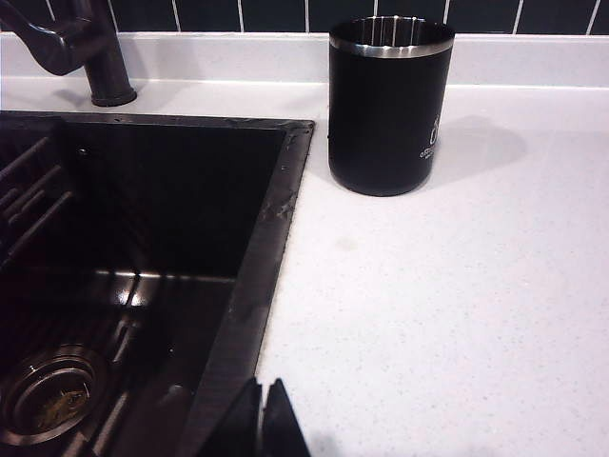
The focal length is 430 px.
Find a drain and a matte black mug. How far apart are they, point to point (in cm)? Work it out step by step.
Drain: at (48, 394), depth: about 43.7 cm
Matte black mug: at (390, 104), depth: about 28.6 cm
Gap across the image: about 40.3 cm
Depth gap = 43.7 - 28.6 = 15.1 cm
Distance = sqrt(gap across the image^2 + depth gap^2) = sqrt(40.3^2 + 15.1^2) = 43.0 cm
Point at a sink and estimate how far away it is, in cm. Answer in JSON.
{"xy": [277, 229], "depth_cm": 29.7}
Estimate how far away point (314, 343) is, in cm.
22.7
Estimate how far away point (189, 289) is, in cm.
53.2
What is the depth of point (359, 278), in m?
0.26
